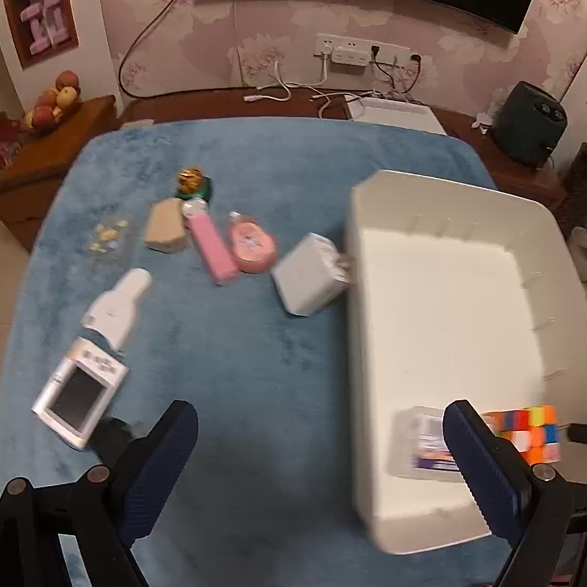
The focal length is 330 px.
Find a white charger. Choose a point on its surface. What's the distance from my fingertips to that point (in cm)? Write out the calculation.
Where the fingertips would meet: at (316, 399), depth ≈ 13.1 cm
White charger: at (311, 276), depth ≈ 28.2 cm
Forward = object depth − fingertip depth = 28.2 − 13.1 = 15.1 cm
Right of the fingertips ≈ -0.5 cm
Down from the fingertips ≈ -6.7 cm
Total distance = √(forward² + right² + down²) = √(15.1² + (-0.5)² + (-6.7)²) = 16.5 cm
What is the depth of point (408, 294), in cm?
33.2
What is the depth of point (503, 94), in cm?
98.6
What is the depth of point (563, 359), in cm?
28.1
